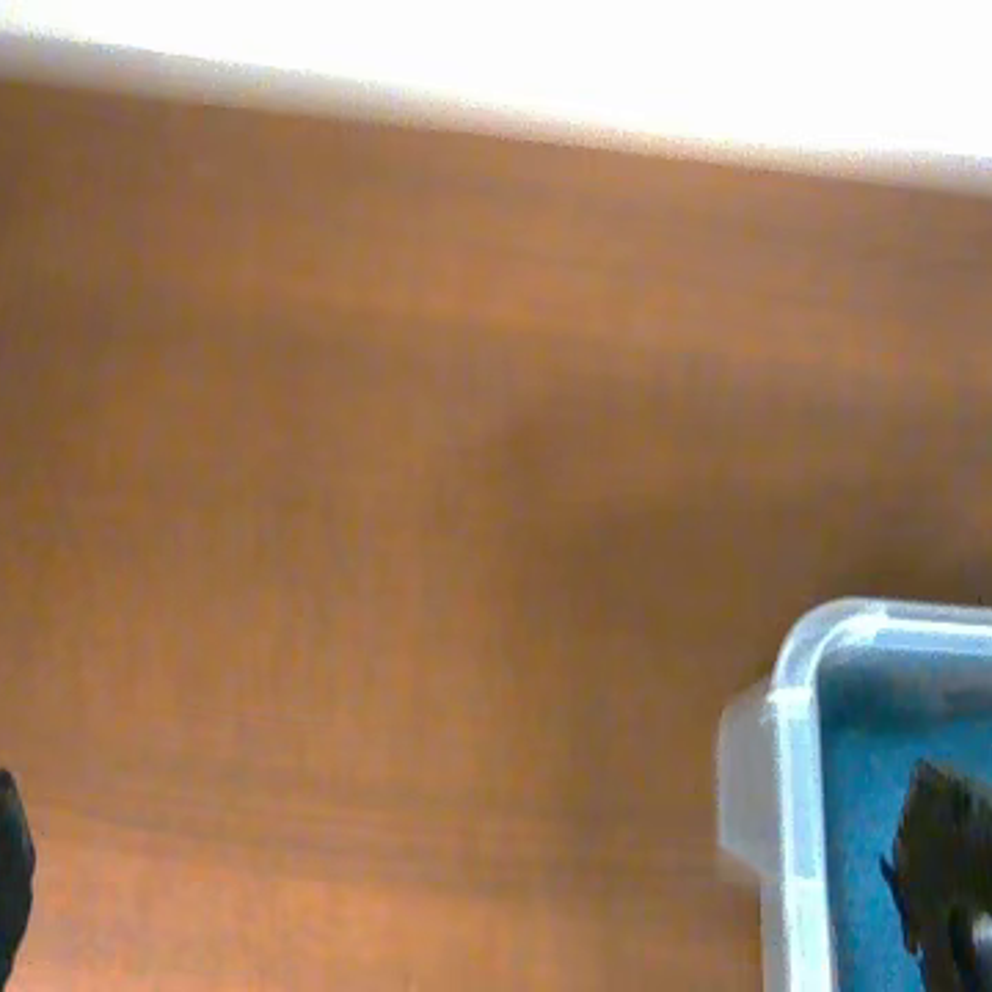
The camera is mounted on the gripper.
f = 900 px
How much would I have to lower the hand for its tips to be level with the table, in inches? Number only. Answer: 13.1
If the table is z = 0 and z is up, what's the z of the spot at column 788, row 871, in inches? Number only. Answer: 5.4
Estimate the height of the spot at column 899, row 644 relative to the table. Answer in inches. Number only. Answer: 5.3
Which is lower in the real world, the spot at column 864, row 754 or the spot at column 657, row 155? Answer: spot at column 657, row 155
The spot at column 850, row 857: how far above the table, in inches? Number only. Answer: 4.9
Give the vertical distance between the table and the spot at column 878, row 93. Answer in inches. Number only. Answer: 2.6
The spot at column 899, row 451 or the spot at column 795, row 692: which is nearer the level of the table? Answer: spot at column 899, row 451
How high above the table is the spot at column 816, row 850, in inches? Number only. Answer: 5.2
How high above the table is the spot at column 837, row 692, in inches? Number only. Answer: 4.7
